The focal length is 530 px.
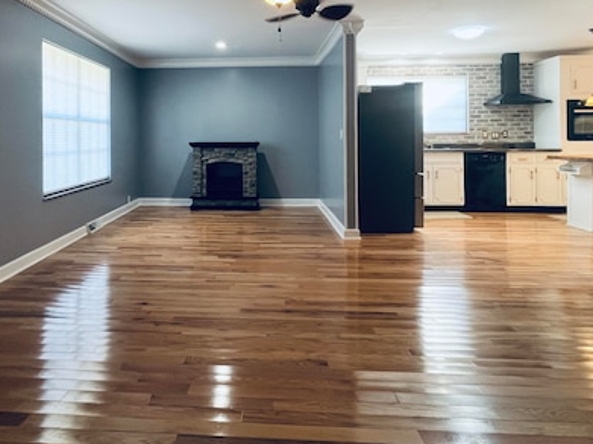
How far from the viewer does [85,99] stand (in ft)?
20.3

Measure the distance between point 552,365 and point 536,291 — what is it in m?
1.49

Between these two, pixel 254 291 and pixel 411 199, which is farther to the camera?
pixel 411 199

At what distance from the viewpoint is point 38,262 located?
472 cm

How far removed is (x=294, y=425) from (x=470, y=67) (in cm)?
793

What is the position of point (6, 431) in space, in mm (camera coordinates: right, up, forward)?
(-1112, -802, 1965)

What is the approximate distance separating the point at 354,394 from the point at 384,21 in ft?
15.7

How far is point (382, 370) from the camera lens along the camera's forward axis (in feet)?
8.85

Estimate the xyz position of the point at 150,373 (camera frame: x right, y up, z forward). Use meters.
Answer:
(-0.71, -0.73, 2.54)

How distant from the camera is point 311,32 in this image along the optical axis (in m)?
6.57

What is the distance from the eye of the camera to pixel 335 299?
3.88 meters

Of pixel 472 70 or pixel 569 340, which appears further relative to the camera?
pixel 472 70

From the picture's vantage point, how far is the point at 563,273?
4.81m

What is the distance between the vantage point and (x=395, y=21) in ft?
19.9

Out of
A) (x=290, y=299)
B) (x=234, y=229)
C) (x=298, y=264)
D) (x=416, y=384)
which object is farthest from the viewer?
(x=234, y=229)

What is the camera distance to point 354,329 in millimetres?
3265

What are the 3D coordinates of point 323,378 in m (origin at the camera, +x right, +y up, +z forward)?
(0.12, -0.73, 2.58)

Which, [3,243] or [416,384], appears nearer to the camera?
[416,384]

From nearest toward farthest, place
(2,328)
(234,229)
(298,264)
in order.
(2,328), (298,264), (234,229)

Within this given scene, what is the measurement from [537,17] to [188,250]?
4594 millimetres

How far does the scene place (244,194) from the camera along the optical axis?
860 centimetres

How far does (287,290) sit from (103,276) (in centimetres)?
155

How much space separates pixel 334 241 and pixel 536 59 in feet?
16.7
